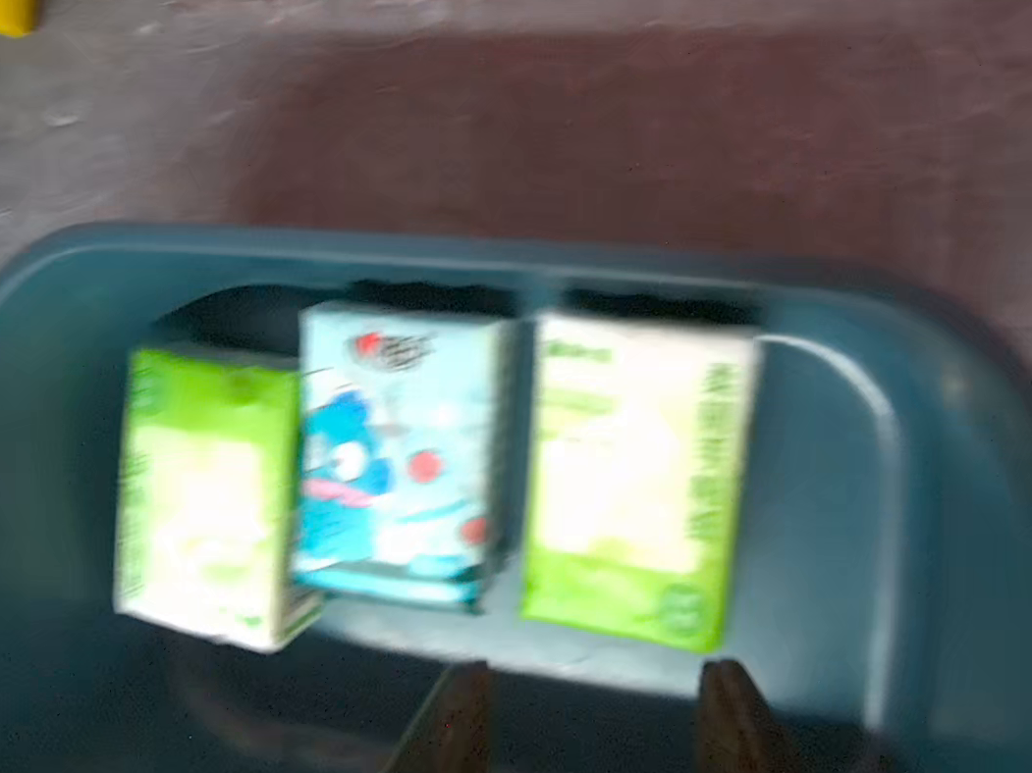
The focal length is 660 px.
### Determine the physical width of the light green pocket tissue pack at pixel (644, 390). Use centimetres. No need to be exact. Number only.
5

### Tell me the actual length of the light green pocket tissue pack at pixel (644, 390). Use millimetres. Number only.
71

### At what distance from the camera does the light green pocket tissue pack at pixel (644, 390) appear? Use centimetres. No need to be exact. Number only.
16

